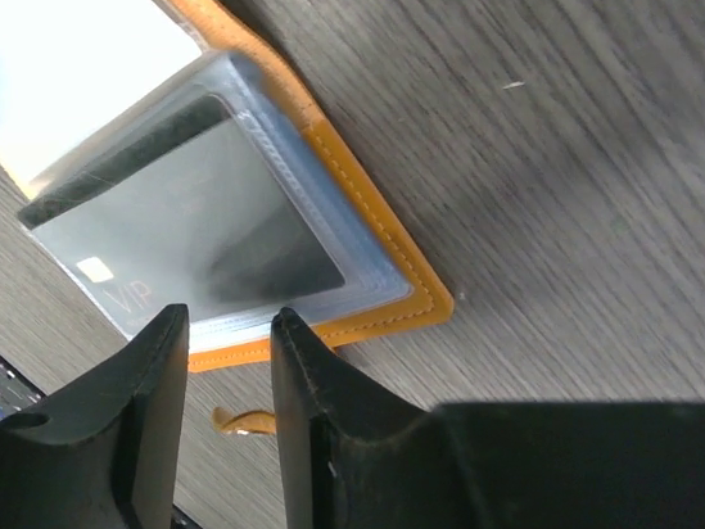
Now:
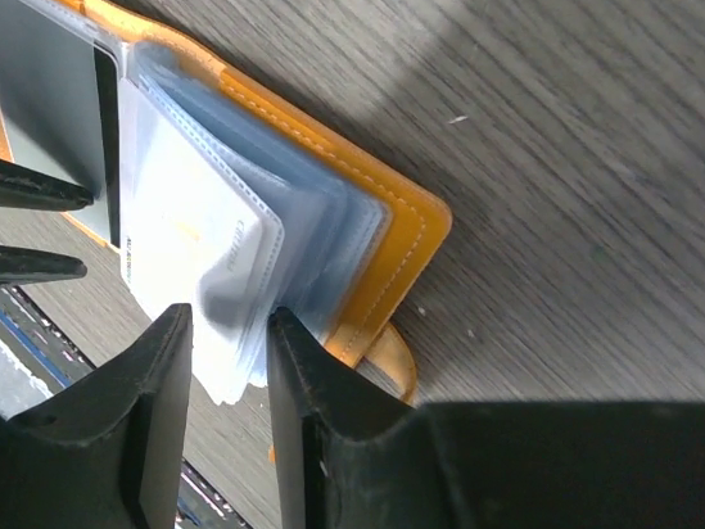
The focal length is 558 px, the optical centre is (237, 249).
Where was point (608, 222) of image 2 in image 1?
[637, 194]
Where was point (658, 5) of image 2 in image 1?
out of view
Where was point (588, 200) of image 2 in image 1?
[624, 173]
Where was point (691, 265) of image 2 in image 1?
[702, 234]
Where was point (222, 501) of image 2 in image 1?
hidden
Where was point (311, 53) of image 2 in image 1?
out of view
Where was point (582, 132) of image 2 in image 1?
[640, 107]
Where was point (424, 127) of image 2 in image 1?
[472, 90]
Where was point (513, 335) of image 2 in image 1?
[507, 297]
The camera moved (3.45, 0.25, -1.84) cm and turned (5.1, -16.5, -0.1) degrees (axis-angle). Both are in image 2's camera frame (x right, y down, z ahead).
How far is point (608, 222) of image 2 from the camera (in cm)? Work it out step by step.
Same point in image 1: (637, 194)
Lens distortion: small
With the camera's turn undone = (637, 194) rotated by (-5.1, 16.5, 0.1) degrees = (951, 236)
Shift in x = 951 − 608 = 343 px
Pixels from centre = 951 − 237 = 714 px
Depth = (focal length × move right − pixels from centre × move ahead) / shift = (558 × 3.45 − 714 × (-1.84)) / 343 = (1925.1 − (-1313.76)) / 343 = 3238.86 / 343 = 9.4 cm
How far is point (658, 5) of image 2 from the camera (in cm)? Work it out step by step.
Same point in image 1: out of view, so can't triangulate
Depth ≈ 7.3 cm
